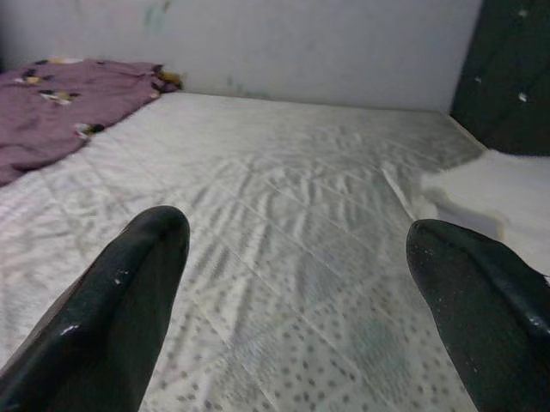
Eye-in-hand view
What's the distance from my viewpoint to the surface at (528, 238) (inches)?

approximately 14.8 in

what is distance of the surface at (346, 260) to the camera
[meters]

approximately 0.543 m

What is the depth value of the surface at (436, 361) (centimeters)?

approximately 39.5 cm

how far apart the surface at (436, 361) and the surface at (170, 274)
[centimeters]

approximately 40.3 cm

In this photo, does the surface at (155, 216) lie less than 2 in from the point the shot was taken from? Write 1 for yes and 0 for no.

0

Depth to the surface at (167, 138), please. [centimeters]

approximately 93.8 cm

